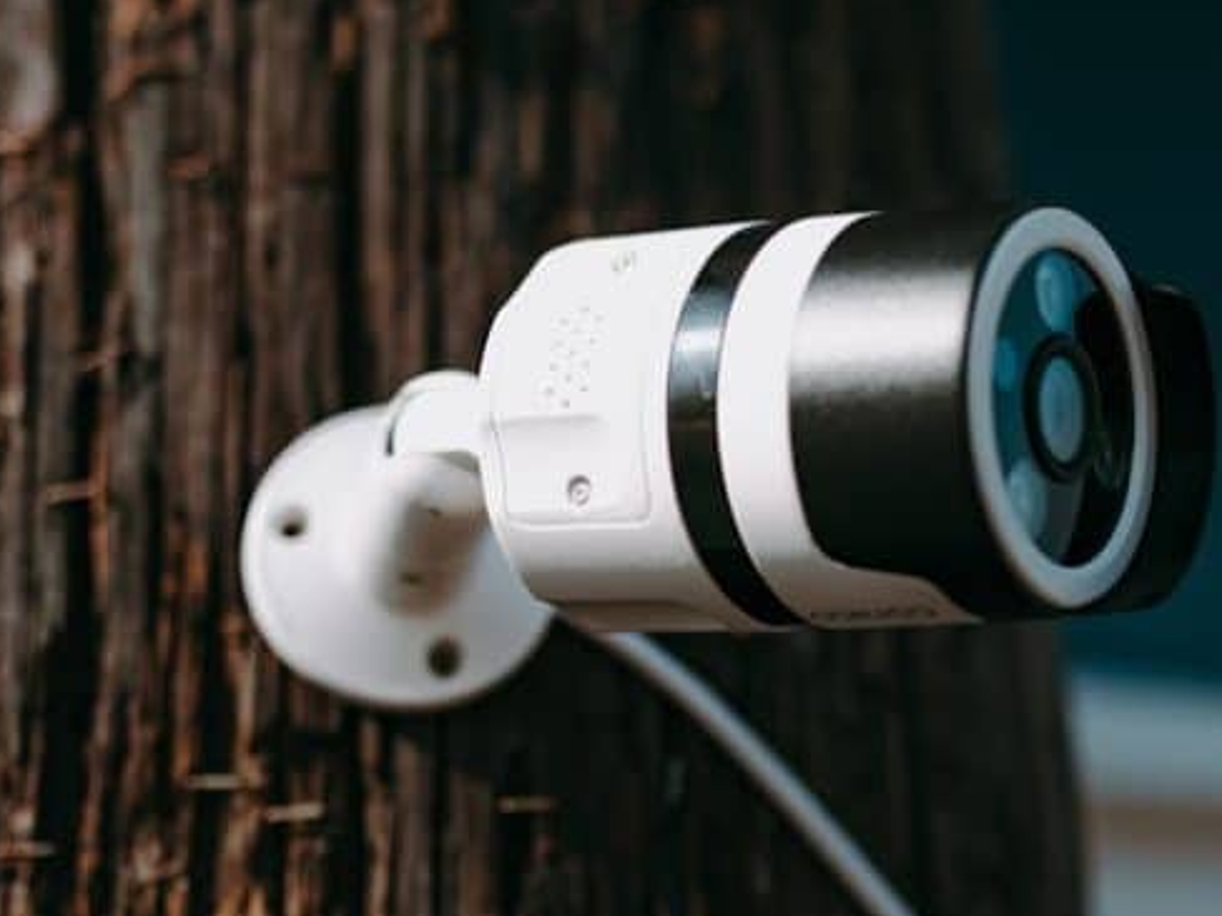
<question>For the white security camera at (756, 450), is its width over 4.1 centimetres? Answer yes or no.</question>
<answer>yes</answer>
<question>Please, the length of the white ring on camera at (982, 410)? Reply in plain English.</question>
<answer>Somewhere around 5.9 centimetres.</answer>
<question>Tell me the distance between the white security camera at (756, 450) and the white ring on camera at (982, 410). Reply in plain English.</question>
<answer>About 3.5 centimetres.</answer>
